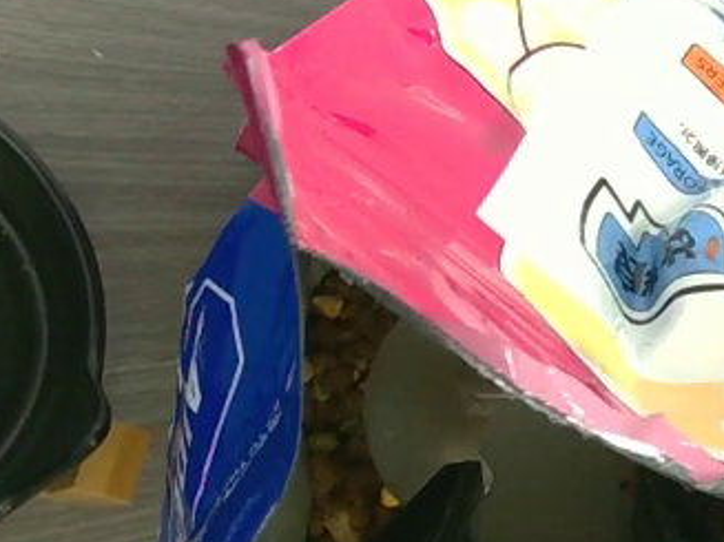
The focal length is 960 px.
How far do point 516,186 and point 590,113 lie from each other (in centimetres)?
2.9

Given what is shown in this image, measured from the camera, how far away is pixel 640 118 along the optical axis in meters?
0.159

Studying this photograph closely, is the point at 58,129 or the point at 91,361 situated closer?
the point at 91,361

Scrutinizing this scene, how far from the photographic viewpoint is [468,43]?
14.5 centimetres

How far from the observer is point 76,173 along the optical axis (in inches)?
13.25

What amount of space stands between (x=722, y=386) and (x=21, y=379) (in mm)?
222

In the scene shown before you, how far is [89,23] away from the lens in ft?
1.153

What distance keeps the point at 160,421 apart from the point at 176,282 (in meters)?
0.048

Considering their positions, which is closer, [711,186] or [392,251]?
[392,251]

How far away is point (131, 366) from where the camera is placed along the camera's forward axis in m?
0.329

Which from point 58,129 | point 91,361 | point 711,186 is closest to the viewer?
point 711,186

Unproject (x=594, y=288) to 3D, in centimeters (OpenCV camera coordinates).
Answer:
(3.1, 0.2, 12.5)

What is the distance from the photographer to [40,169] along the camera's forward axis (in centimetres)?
27.8

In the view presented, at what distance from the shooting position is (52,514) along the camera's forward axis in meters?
0.305

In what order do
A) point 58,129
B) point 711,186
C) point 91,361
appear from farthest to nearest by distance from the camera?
point 58,129 > point 91,361 > point 711,186

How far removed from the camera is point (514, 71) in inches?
5.77

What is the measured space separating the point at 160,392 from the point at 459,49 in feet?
0.710

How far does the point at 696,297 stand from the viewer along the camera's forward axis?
0.129 meters

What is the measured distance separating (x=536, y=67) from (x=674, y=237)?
3.4 centimetres

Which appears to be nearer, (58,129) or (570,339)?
(570,339)

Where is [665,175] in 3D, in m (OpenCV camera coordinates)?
(0.050, -0.016, 0.153)

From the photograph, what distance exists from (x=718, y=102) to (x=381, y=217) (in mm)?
98

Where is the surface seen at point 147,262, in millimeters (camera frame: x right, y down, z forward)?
(-68, -2, 340)
